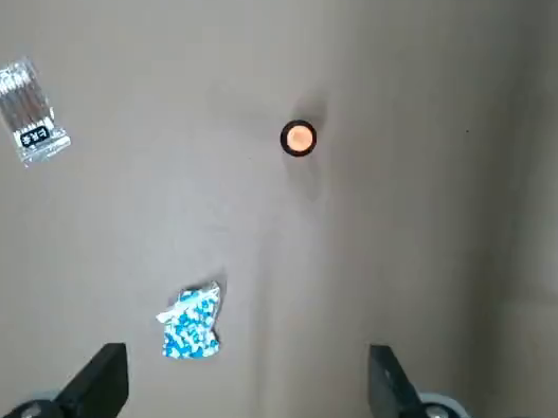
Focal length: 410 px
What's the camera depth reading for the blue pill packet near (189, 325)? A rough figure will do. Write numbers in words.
Fifty-nine centimetres.

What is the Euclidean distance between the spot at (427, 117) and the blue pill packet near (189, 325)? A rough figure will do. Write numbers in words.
Forty-five centimetres.

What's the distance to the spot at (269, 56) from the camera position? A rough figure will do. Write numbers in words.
Fifty-five centimetres.

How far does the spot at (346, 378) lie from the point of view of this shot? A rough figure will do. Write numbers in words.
Sixty-two centimetres.

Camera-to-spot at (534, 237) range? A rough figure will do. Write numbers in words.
Fifty-nine centimetres.

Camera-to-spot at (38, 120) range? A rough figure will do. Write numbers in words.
Fifty-six centimetres.

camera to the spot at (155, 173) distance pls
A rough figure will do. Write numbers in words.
Fifty-seven centimetres.

